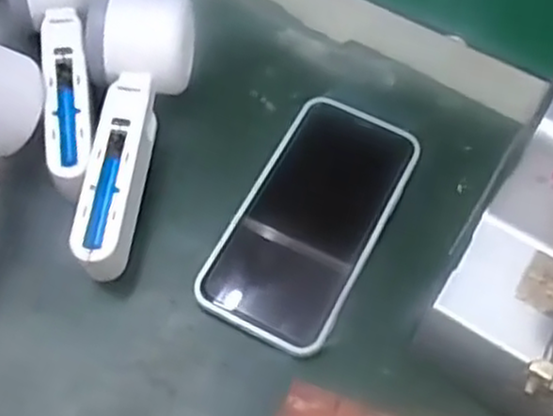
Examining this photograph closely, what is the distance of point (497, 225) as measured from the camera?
331 mm

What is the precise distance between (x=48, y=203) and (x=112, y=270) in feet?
0.170

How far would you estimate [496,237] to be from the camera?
1.079ft

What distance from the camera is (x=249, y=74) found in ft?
1.501

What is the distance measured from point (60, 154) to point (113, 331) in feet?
0.315

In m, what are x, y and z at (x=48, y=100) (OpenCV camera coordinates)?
(-0.121, -0.057, 0.397)

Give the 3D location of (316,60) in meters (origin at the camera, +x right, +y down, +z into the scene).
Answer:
(0.025, -0.091, 0.459)

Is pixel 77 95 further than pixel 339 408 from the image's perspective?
Yes

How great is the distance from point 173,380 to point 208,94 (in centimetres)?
17.1

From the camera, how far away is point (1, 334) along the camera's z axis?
387 mm

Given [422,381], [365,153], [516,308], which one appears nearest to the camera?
[516,308]

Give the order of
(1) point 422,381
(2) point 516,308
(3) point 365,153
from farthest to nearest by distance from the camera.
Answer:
(3) point 365,153 > (1) point 422,381 > (2) point 516,308

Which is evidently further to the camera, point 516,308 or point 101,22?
point 101,22

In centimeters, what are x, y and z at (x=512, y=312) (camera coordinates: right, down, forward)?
(10.0, 4.4, 31.7)

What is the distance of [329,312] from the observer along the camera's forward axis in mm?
391

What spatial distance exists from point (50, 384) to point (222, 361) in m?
0.088

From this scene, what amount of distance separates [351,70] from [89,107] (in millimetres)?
160

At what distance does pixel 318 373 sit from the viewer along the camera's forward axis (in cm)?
38.5

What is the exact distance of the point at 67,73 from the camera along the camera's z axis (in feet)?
1.333

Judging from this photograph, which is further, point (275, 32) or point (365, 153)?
point (275, 32)

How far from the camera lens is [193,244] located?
0.404 meters

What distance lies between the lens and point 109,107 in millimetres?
395
